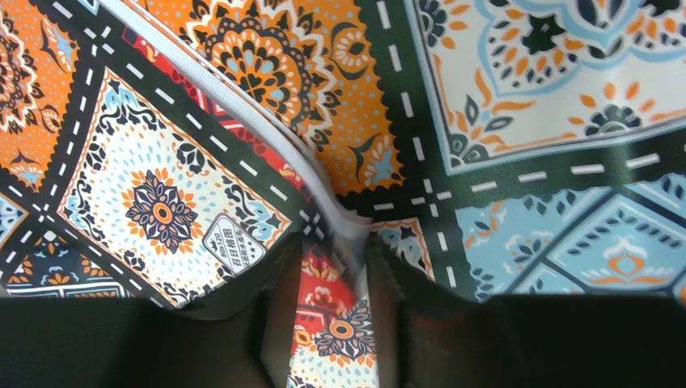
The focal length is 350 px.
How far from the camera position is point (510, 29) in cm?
10.5

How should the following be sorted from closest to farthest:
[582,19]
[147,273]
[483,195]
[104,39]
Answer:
[582,19] → [483,195] → [104,39] → [147,273]

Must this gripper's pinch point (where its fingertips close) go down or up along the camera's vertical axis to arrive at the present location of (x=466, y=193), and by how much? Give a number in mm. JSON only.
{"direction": "up", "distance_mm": 20}

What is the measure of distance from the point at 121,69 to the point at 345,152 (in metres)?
0.105

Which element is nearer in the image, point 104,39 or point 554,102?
point 554,102

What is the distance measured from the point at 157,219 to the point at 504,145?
0.165m

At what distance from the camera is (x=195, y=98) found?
0.479 feet

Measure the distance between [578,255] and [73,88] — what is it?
8.92 inches

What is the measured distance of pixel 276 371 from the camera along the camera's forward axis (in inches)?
3.67

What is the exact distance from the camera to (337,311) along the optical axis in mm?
165

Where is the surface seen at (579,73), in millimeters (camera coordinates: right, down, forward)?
(72, -37, 104)

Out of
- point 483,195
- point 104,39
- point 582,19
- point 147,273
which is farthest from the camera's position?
point 147,273

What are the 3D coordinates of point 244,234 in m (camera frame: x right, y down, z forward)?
(-0.044, 0.017, 0.165)

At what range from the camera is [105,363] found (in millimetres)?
31

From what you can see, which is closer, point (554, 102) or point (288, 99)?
point (554, 102)

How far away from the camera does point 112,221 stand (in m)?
0.188

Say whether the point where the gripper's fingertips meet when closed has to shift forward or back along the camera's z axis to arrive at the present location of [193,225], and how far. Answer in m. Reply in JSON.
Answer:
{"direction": "forward", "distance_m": 0.024}

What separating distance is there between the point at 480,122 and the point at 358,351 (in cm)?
12.2

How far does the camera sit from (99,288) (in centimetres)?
21.0

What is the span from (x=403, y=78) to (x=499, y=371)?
0.336ft

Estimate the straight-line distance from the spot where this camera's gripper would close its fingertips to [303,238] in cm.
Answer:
1.4

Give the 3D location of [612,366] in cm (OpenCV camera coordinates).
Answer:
(2.3, 1.4, 3.0)

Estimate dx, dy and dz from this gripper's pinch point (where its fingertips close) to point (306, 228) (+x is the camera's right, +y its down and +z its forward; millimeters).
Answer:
(-11, -5, 4)

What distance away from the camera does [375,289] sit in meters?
0.119

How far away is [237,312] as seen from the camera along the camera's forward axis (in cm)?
6.5

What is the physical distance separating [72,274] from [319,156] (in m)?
0.180

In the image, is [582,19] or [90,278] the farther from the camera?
[90,278]
